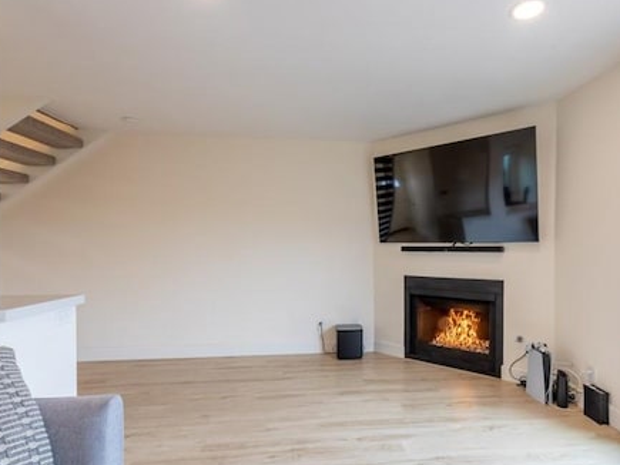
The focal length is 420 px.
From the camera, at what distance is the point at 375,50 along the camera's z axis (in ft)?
8.14

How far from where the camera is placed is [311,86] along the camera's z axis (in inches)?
123

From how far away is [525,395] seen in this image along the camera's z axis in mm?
3049

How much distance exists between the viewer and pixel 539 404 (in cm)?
285

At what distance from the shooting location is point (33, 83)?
333 cm

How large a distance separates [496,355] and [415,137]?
89.9 inches

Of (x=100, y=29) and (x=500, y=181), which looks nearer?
(x=100, y=29)

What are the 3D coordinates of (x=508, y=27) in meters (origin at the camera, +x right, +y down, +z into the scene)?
(1.04, -1.06, 2.12)

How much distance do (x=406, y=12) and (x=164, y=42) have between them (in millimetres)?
1369

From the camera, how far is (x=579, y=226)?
9.36 feet

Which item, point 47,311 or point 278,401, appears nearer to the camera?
point 47,311

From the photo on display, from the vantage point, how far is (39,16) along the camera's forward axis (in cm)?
237

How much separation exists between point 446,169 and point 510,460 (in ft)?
8.16

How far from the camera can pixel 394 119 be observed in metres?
3.83

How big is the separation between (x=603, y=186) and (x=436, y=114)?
152 centimetres

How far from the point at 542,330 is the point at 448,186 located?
1.50 metres

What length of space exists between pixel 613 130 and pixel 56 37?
336 centimetres

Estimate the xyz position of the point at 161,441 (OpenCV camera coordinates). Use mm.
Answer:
(-881, 1274, 2648)

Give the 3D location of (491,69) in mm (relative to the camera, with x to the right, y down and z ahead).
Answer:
(1182, -1057, 2649)

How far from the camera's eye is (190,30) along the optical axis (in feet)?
7.88

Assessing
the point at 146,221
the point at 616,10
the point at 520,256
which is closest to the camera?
the point at 616,10

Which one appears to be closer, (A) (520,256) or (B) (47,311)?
(B) (47,311)

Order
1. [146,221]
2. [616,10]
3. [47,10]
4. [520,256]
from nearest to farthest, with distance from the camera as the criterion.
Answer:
[616,10]
[47,10]
[520,256]
[146,221]
